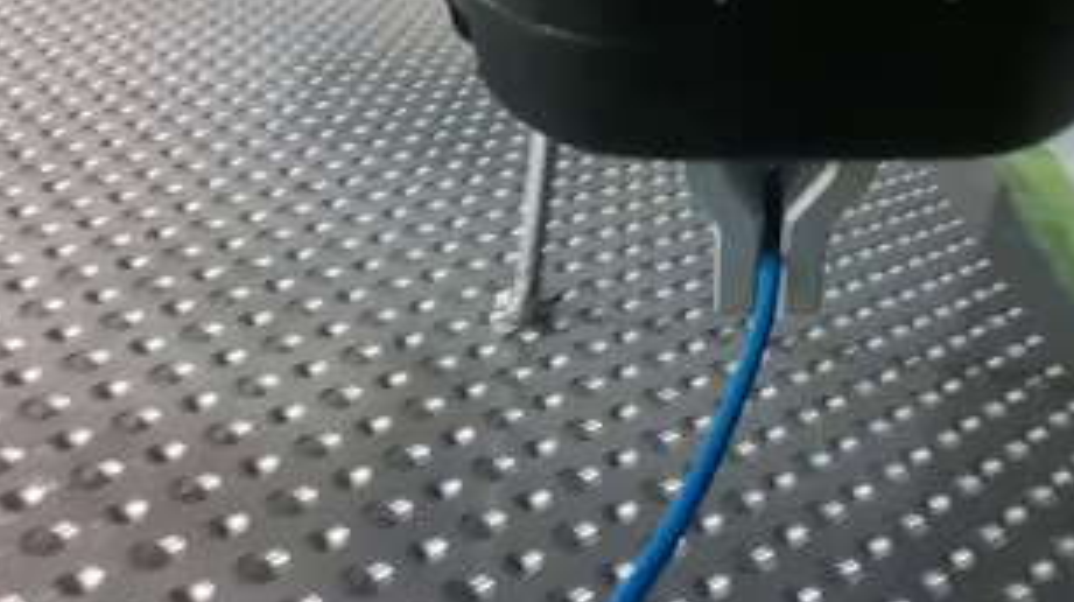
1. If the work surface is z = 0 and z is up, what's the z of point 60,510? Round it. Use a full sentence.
Relative to the work surface, the height of point 60,510 is 0 cm.
